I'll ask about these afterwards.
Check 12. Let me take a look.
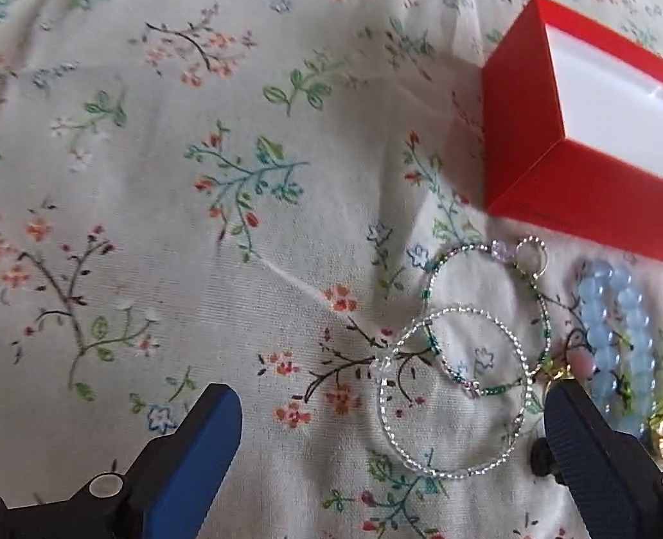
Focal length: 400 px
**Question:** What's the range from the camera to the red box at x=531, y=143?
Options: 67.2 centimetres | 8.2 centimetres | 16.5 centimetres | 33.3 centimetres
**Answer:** 16.5 centimetres

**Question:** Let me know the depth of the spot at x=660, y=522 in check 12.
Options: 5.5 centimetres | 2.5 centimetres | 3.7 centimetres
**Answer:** 5.5 centimetres

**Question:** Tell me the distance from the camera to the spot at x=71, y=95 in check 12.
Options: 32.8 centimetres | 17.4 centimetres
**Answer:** 17.4 centimetres

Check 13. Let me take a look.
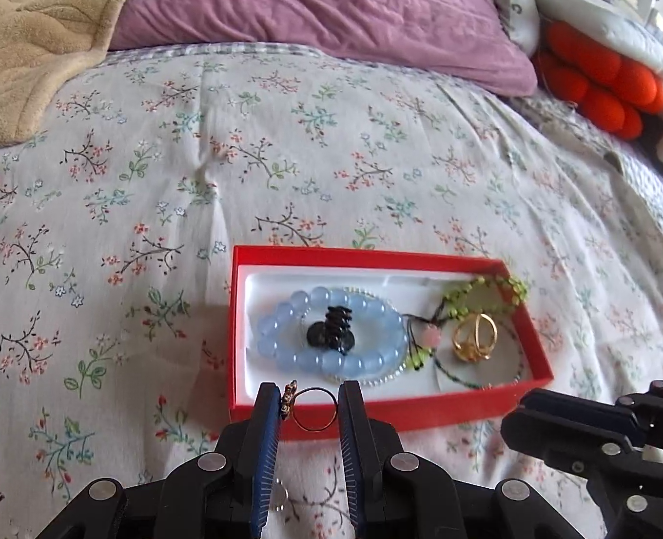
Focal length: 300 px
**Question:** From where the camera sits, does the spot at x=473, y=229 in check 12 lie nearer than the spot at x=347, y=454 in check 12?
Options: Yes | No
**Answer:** No

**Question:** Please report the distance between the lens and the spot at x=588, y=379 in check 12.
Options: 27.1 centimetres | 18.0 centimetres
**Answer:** 18.0 centimetres

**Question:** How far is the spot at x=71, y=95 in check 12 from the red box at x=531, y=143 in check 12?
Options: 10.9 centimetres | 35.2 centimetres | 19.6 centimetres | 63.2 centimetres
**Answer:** 19.6 centimetres

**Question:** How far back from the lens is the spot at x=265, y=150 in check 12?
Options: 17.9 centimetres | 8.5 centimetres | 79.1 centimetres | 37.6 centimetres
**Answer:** 17.9 centimetres

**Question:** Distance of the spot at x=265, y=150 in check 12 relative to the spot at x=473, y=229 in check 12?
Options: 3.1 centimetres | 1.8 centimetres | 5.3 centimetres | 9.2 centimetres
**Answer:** 9.2 centimetres

